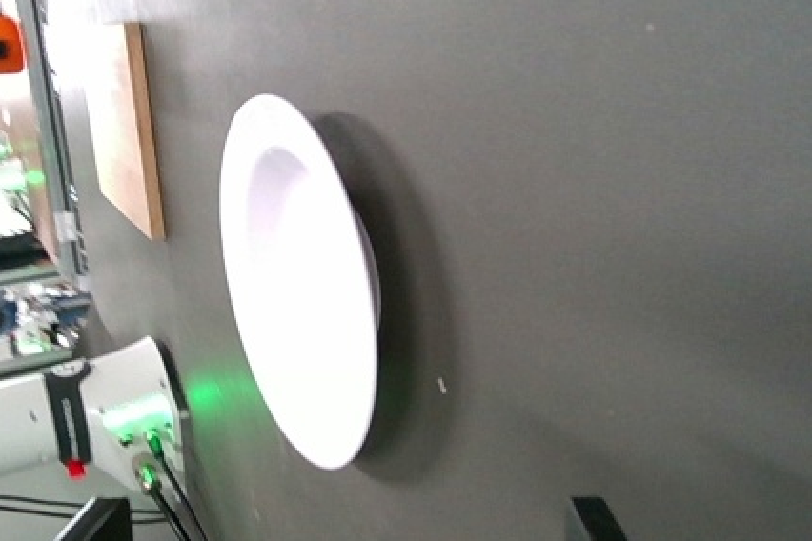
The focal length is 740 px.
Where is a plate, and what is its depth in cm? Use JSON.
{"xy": [298, 260], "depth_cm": 46.6}
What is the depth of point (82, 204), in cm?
135.5
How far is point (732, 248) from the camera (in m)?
0.21
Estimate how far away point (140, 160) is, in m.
0.81
